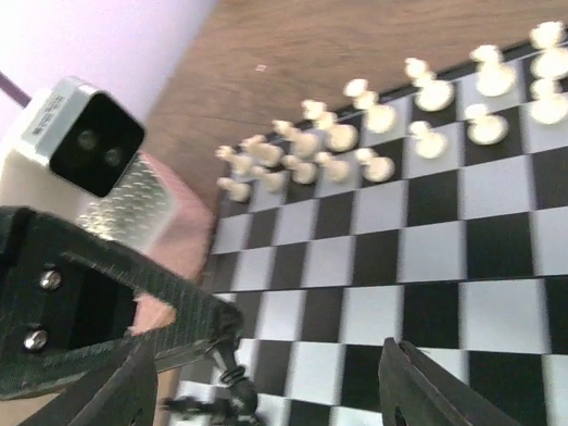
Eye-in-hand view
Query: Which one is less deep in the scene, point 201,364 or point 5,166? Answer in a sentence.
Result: That's point 5,166.
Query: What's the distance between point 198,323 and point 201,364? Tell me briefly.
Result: About 16.8 centimeters, straight-line.
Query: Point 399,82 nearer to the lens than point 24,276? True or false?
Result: False
